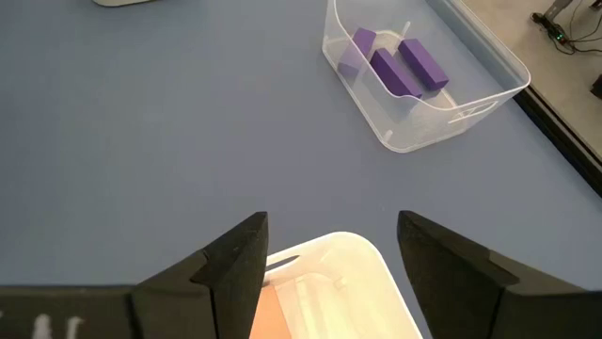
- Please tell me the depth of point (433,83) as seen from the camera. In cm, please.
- The z-distance from the camera to point (433,83) is 35.4 cm.
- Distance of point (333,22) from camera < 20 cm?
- No
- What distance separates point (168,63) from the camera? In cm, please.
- Point (168,63) is at a depth of 32.4 cm.
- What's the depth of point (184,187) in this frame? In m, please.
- The distance from the camera to point (184,187) is 0.261 m.
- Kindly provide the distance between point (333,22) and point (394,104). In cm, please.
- Measured in 3D, the distance from point (333,22) to point (394,104) is 12.1 cm.
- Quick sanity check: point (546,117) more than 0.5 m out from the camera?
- No
